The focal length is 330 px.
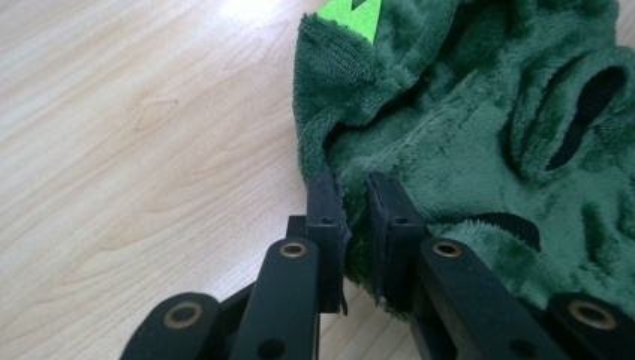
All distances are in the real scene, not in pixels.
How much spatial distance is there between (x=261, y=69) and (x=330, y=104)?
124 mm

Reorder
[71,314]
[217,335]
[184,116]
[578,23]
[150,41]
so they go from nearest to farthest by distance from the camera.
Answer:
[217,335] < [578,23] < [71,314] < [184,116] < [150,41]

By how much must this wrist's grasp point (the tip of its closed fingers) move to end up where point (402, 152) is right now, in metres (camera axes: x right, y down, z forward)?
(0.016, -0.016, -0.015)

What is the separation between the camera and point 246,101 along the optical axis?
0.686 feet

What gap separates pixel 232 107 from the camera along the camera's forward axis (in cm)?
20.7

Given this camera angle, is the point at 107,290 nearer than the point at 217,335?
No

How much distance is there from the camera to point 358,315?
159mm

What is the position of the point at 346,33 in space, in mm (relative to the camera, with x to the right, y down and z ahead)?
(10, -48, 107)

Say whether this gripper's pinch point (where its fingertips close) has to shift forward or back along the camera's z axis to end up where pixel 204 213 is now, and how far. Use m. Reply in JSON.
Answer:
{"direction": "forward", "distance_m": 0.065}

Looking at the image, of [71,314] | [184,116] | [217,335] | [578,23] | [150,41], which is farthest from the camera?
[150,41]

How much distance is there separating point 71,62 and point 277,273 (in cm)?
24.7

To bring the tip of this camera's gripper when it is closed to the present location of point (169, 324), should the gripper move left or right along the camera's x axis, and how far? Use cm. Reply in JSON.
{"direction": "left", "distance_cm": 3.4}

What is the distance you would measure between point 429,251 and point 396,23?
9.2 centimetres

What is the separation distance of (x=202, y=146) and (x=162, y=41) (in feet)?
0.309

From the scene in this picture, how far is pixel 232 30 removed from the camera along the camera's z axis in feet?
0.767

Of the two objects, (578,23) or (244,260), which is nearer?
(578,23)

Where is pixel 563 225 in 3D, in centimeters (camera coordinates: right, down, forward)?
(11.3, 2.1, 14.8)

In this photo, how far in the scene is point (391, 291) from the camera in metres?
0.079

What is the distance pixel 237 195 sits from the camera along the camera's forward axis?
7.22 inches

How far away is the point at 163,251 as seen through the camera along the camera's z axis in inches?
6.72

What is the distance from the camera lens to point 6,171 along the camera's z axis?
18.8 centimetres

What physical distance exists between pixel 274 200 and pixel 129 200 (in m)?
0.082

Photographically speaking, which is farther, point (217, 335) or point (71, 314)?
point (71, 314)

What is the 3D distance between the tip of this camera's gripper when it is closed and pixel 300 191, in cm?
7.4

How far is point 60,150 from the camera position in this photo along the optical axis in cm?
19.4

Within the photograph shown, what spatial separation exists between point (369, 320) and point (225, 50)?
19.5cm

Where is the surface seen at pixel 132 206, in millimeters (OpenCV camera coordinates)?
(-103, 14, 181)
